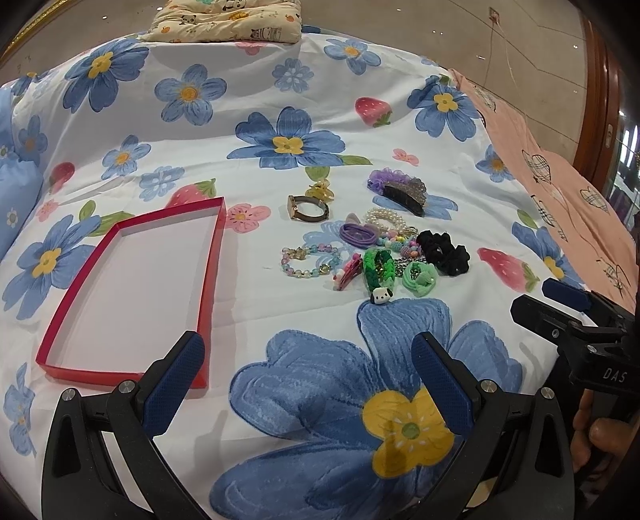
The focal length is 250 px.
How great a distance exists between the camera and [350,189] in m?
0.44

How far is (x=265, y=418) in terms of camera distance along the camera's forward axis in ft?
0.42

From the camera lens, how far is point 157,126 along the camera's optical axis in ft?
1.50

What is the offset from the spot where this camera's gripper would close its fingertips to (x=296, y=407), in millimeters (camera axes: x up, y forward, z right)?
(-55, 5, -7)

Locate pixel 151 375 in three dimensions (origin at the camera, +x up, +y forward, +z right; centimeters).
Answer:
(-4.0, 6.9, -5.6)

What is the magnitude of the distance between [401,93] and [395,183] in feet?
1.41

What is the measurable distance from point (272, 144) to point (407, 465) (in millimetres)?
632

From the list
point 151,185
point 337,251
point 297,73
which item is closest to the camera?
point 337,251

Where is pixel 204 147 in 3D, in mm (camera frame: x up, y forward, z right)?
(281, 515, -253)

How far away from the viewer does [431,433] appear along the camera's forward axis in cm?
13.2

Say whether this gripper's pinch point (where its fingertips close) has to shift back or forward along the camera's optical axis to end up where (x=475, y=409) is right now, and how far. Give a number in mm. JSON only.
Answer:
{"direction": "back", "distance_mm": 76}

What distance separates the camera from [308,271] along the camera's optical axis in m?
0.27

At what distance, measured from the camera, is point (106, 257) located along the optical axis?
28.8cm

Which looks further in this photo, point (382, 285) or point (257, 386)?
point (382, 285)

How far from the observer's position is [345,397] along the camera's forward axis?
149mm

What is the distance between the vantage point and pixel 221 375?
0.17 meters

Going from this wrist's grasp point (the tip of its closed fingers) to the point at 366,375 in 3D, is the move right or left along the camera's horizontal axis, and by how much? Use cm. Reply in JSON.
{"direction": "right", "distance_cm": 4.1}

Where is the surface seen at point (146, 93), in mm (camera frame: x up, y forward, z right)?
(414, 396, -397)

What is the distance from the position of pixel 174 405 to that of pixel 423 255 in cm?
31.1

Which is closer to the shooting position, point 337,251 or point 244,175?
point 337,251

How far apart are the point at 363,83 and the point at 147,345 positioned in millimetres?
777

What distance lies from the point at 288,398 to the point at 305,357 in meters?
0.04

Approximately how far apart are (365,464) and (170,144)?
68.1 cm

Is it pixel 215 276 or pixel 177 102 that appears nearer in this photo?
pixel 215 276

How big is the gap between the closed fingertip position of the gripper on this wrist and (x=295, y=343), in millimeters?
74

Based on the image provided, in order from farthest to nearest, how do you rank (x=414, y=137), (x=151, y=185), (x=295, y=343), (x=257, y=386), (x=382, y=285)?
(x=414, y=137) > (x=151, y=185) > (x=382, y=285) > (x=295, y=343) > (x=257, y=386)

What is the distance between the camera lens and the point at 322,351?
181 mm
